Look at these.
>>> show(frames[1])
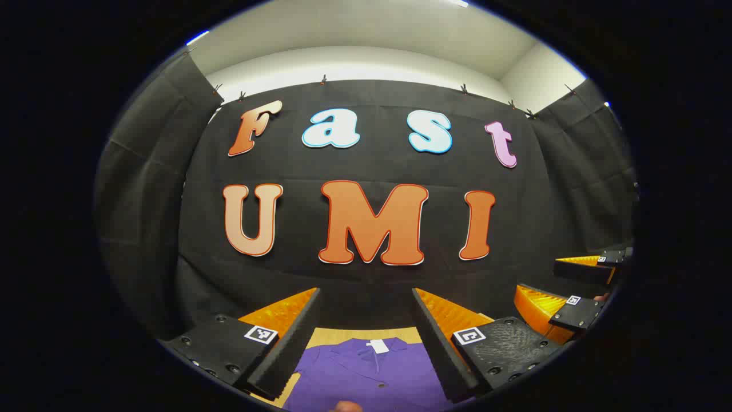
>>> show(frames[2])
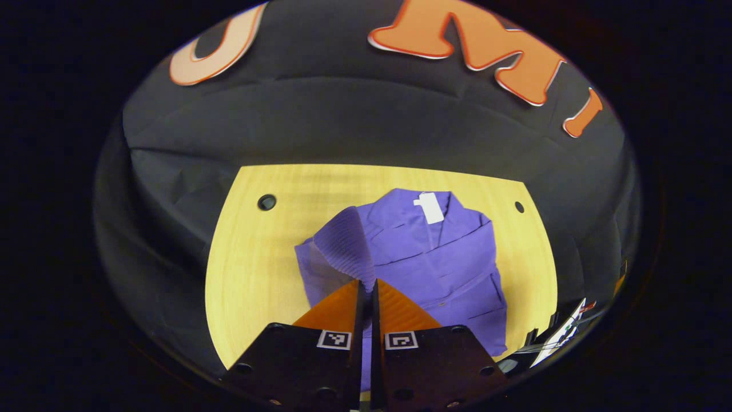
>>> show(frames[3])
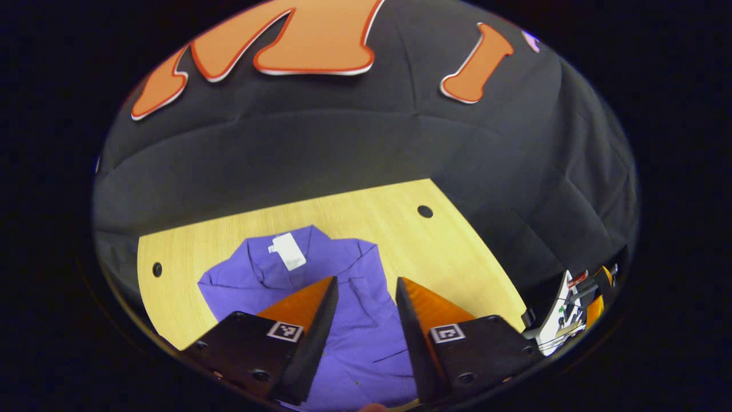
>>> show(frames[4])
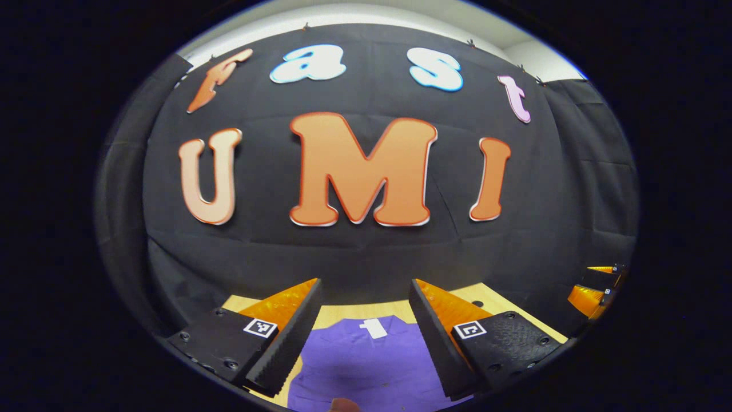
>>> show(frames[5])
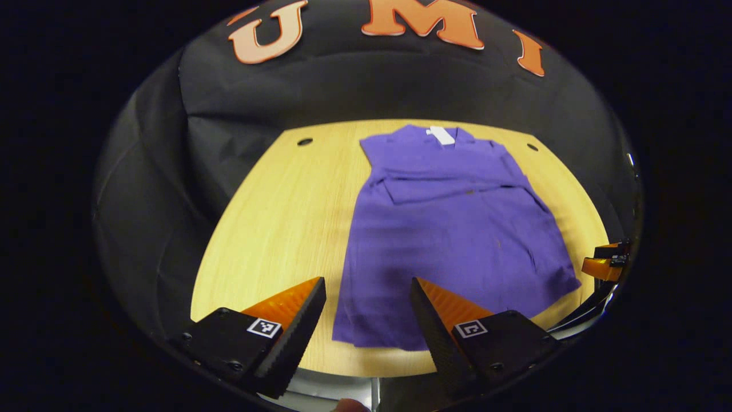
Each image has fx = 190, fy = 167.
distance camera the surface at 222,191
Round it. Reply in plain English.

Depth: 26 in.

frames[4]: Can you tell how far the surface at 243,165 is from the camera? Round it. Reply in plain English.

Maybe 17 in.

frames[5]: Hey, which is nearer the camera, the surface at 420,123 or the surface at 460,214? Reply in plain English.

That would be the surface at 460,214.

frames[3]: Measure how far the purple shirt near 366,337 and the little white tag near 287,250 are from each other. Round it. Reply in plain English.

That's roughly 11 in.

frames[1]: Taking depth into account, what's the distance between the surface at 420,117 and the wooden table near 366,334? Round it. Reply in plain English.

Approximately 44 in.

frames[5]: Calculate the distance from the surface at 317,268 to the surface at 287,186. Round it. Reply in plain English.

9 in or so.

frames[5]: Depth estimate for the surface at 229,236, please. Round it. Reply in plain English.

It's roughly 11 in from the lens.

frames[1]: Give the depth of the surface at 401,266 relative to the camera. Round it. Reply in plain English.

It's roughly 25 in from the lens.

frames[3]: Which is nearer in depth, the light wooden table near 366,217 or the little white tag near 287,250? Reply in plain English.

The little white tag, I think.

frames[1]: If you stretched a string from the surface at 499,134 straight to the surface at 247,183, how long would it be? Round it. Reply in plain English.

Looks like 49 in.

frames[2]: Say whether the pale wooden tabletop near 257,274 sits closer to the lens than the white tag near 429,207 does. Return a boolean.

True

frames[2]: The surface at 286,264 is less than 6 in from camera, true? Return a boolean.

False

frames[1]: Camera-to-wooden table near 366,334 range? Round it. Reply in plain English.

The wooden table near 366,334 sits about 25 in away.

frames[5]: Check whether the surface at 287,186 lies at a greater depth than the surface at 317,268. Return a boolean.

True

